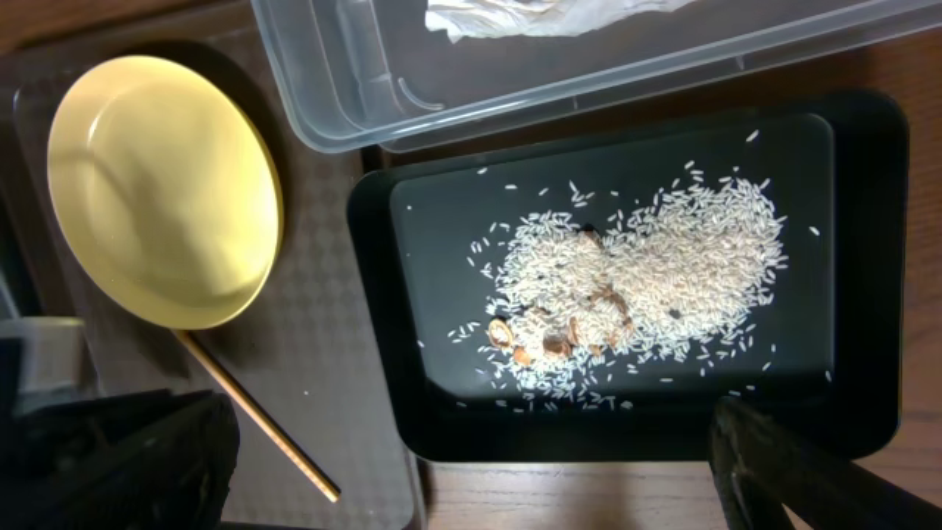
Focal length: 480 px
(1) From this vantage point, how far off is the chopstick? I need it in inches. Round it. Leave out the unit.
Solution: 15
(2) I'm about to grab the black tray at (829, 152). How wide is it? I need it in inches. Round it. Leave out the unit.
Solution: 8
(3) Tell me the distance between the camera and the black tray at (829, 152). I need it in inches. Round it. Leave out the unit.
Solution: 10
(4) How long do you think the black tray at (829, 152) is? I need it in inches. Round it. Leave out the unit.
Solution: 11
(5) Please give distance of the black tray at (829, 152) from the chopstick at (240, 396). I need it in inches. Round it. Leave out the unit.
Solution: 17
